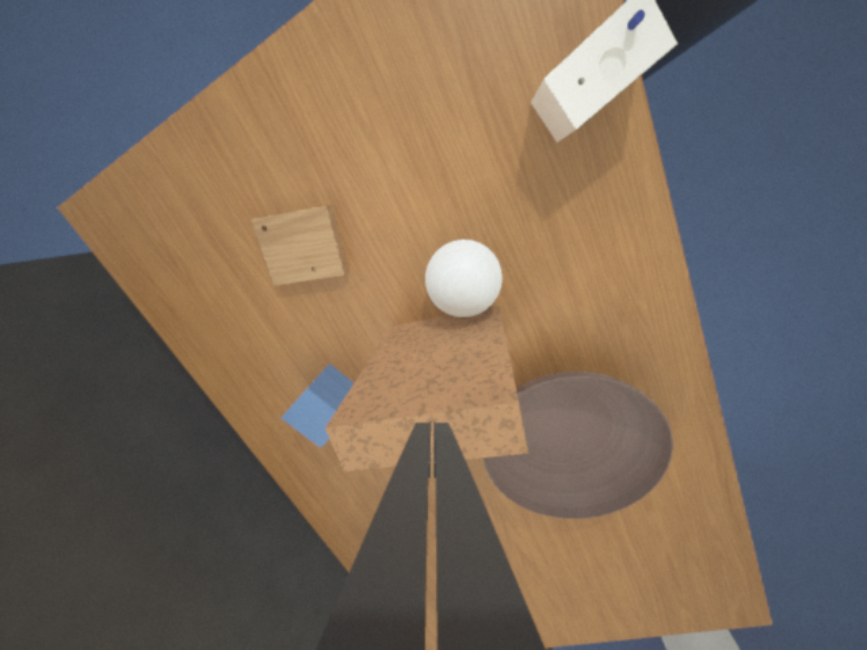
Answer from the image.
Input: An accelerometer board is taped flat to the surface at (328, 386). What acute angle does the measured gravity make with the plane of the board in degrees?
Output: Roughly 0 deg.
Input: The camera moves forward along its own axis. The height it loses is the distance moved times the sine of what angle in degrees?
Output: Roughly 67 deg.
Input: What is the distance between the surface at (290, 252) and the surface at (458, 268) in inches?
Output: Roughly 7 inches.
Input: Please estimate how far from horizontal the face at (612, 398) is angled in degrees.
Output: Roughly 31 deg.
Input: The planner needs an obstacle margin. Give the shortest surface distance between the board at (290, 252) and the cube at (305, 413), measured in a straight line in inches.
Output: Roughly 4 inches.
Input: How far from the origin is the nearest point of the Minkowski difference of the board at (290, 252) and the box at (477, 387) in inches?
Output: Roughly 3 inches.
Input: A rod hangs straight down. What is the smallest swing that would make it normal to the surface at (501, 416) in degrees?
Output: Roughly 0 deg.
